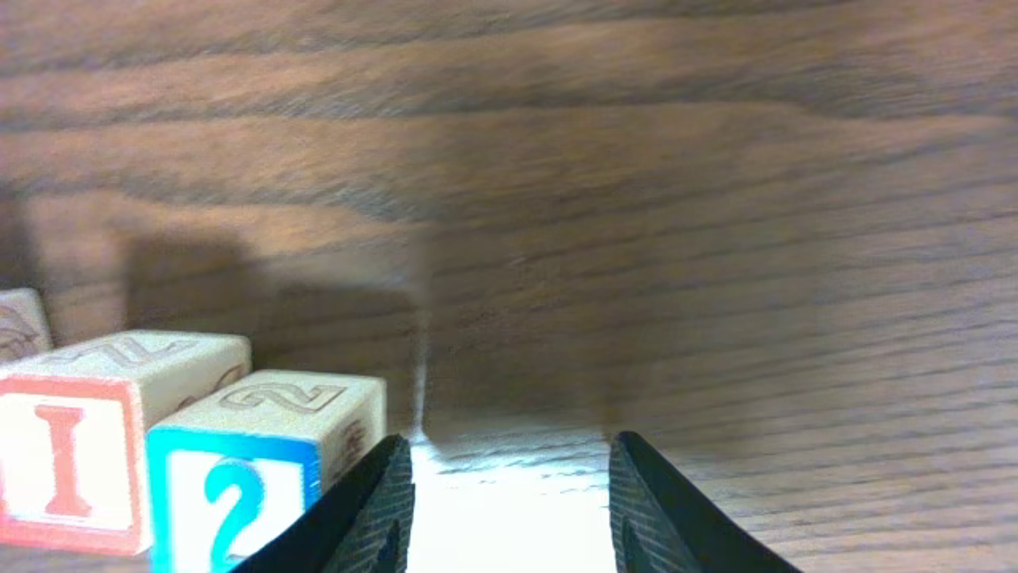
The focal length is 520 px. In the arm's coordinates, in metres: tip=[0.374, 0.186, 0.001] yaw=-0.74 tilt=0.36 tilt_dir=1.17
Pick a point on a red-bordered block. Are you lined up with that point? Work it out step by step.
Red-bordered block: pixel (72, 430)
Going straight down, the gripper lands at: (510, 447)
Offset right in the image: about -0.069 m
Offset up in the image: about 0.012 m
Image right, in the arm's axes = (cos(yaw), sin(yaw)) = (cos(-0.74), sin(-0.74)) = (0.738, -0.674)
Image up, in the arm's axes = (-sin(yaw), cos(yaw)) = (0.674, 0.738)
Move = offset right * image right + offset up * image up = -0.069 * (0.738, -0.674) + 0.012 * (0.674, 0.738) = (-0.043, 0.055) m
Target = tip + move = (0.374, 0.186) + (-0.043, 0.055) = (0.331, 0.241) m
Distance to move = sqrt((-0.043)^2 + 0.055^2) = 0.070 m
Lined up (within 0.02 m)? 0.070 >= 0.02, so no
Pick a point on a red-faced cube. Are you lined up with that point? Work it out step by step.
Red-faced cube: pixel (86, 395)
Going straight down, the gripper lands at: (510, 447)
Offset right in the image: about -0.065 m
Offset up in the image: about 0.018 m
Image right, in the arm's axes = (cos(yaw), sin(yaw)) = (cos(-0.74), sin(-0.74)) = (0.738, -0.674)
Image up, in the arm's axes = (-sin(yaw), cos(yaw)) = (0.674, 0.738)
Move = offset right * image right + offset up * image up = -0.065 * (0.738, -0.674) + 0.018 * (0.674, 0.738) = (-0.036, 0.057) m
Target = tip + move = (0.374, 0.186) + (-0.036, 0.057) = (0.338, 0.243) m
Distance to move = sqrt((-0.036)^2 + 0.057^2) = 0.067 m
Lined up (within 0.02 m)? 0.067 >= 0.02, so no
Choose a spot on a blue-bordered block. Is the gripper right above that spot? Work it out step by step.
Blue-bordered block: pixel (248, 452)
Going straight down, the gripper lands at: (510, 447)
Offset right in the image: about -0.038 m
Offset up in the image: about 0.010 m
Image right, in the arm's axes = (cos(yaw), sin(yaw)) = (cos(-0.74), sin(-0.74)) = (0.738, -0.674)
Image up, in the arm's axes = (-sin(yaw), cos(yaw)) = (0.674, 0.738)
Move = offset right * image right + offset up * image up = -0.038 * (0.738, -0.674) + 0.010 * (0.674, 0.738) = (-0.021, 0.033) m
Target = tip + move = (0.374, 0.186) + (-0.021, 0.033) = (0.353, 0.219) m
Distance to move = sqrt((-0.021)^2 + 0.033^2) = 0.039 m
Lined up (within 0.02 m)? 0.039 >= 0.02, so no
